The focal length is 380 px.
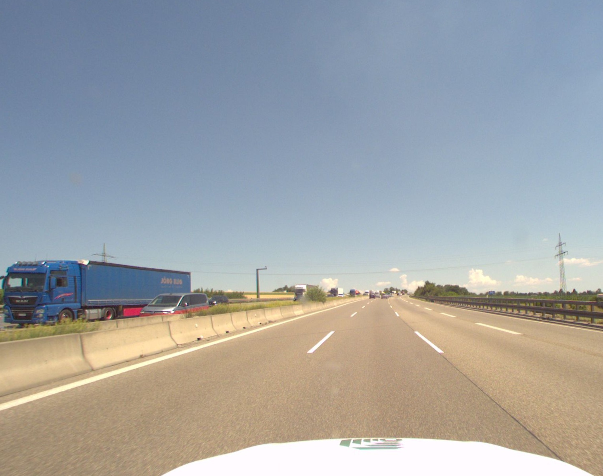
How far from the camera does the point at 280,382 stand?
672cm

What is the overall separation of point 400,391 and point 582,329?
1355 centimetres

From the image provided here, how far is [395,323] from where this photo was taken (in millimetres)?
20325

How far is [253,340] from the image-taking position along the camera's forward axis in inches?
535

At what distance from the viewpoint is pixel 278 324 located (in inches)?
819

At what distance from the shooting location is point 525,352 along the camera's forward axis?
881 cm

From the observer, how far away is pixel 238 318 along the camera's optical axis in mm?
17779

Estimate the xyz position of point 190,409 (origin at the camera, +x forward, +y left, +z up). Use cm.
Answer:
(532, 148, -232)

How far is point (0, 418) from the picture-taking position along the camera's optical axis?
5380 mm

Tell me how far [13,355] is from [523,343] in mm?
11921

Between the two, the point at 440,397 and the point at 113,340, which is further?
the point at 113,340

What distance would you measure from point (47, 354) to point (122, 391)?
2.16 metres

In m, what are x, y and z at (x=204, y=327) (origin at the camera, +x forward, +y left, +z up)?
(14.38, 3.37, -3.24)

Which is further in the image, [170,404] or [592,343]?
[592,343]

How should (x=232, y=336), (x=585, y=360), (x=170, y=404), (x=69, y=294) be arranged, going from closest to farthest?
1. (x=170, y=404)
2. (x=585, y=360)
3. (x=232, y=336)
4. (x=69, y=294)

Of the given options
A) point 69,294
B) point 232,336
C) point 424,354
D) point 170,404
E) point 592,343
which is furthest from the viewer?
point 69,294

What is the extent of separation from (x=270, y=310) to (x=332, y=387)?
1712cm

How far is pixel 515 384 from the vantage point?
566 centimetres

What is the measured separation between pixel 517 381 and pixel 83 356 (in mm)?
8647

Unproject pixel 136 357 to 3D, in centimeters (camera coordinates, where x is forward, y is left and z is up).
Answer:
(999, 397, -295)

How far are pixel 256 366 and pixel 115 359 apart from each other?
3352 millimetres

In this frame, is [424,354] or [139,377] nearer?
[139,377]

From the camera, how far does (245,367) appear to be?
8.23m
